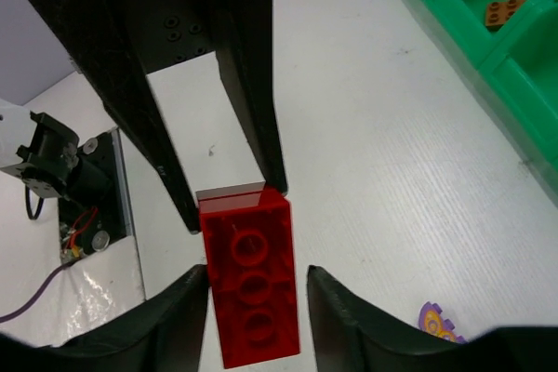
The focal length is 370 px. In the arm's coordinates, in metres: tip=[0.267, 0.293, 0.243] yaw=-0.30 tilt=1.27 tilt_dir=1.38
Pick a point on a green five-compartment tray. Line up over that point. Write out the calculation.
Green five-compartment tray: pixel (509, 64)
Spot straight below the gripper: (257, 272)
Offset right in the picture ≈ 0.181 m
Offset up in the picture ≈ 0.228 m
Picture right, in the arm's axes = (cos(yaw), sin(yaw)) = (cos(-0.30), sin(-0.30)) = (0.955, -0.296)
Picture up, in the arm's axes = (-sin(yaw), cos(yaw)) = (0.296, 0.955)
Move = offset right × picture right + offset up × picture up = 0.181 × (0.955, -0.296) + 0.228 × (0.296, 0.955) = (0.240, 0.164) m
Goal = tip + move = (0.267, 0.293) + (0.240, 0.164) = (0.507, 0.457) m
Distance to move = √(0.240² + 0.164²) = 0.291 m
Already lined up (within 0.02 m)? 0.291 ≥ 0.02, so no
